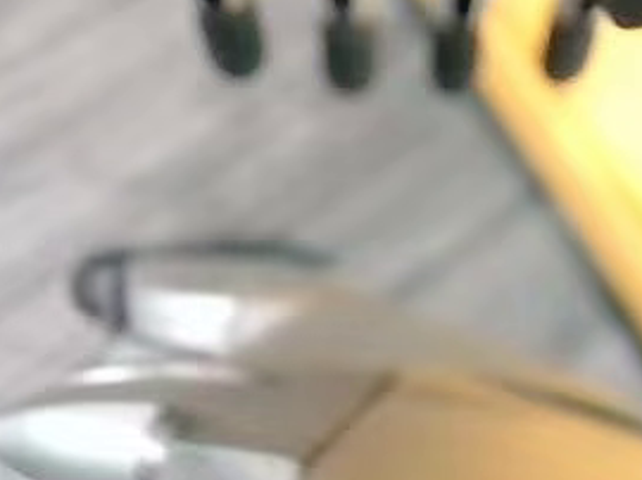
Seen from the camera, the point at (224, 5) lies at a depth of 16 cm.
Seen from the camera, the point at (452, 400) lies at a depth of 12 cm.
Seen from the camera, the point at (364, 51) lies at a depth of 19 cm.
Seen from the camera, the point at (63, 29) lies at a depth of 54 cm.
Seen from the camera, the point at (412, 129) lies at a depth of 57 cm.
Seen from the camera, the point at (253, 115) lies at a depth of 55 cm.
